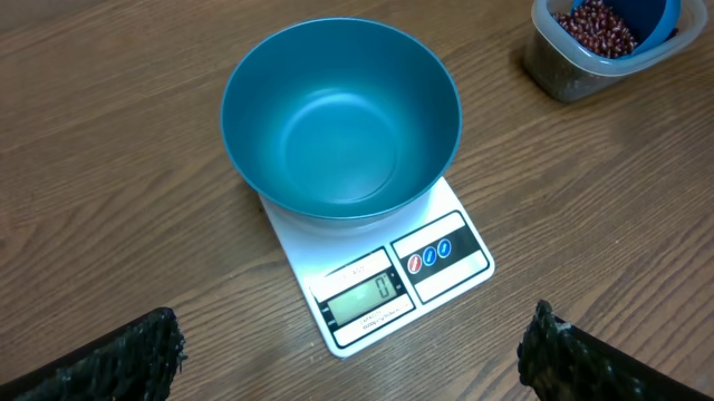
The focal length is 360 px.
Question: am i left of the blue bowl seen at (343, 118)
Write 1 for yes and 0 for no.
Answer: 0

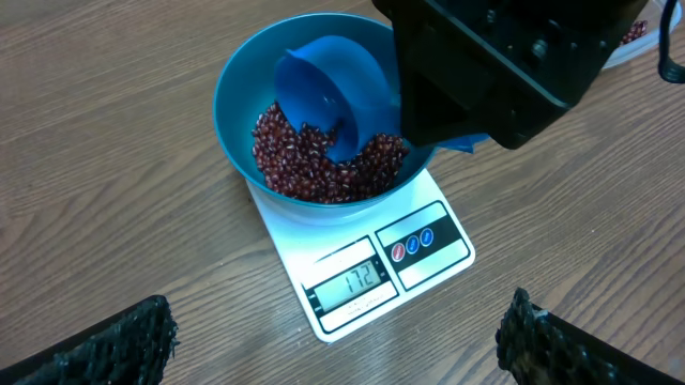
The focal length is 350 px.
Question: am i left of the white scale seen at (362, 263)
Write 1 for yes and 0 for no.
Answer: 1

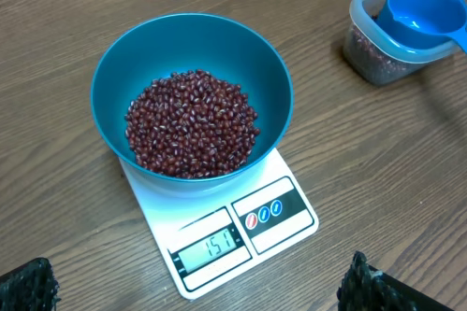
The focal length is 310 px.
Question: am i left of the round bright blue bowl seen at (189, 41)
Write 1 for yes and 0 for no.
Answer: 0

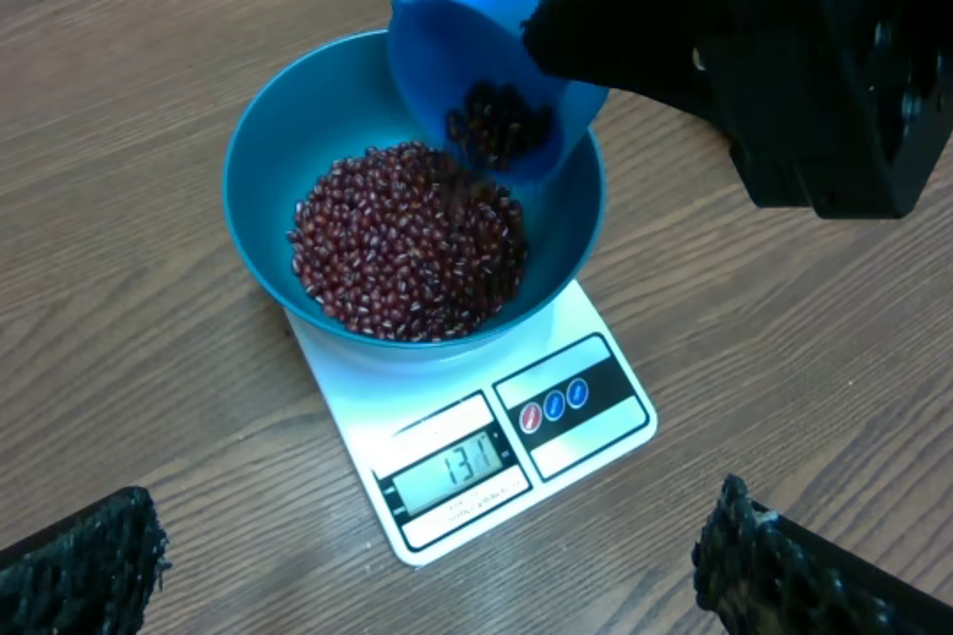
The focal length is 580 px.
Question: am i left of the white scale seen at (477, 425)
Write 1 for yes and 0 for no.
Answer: 1

